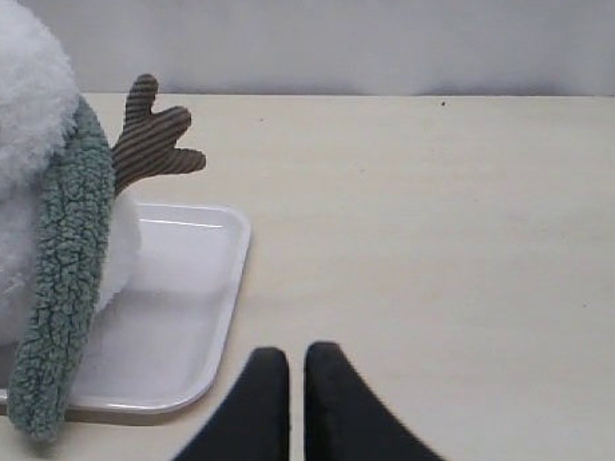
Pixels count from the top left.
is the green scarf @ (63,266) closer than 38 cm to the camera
Yep
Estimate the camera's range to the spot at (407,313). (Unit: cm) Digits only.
41.3
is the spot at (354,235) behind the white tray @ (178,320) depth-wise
Yep
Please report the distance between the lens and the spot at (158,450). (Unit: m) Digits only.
0.318
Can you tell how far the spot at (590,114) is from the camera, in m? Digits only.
0.676
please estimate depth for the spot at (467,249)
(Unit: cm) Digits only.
47.4
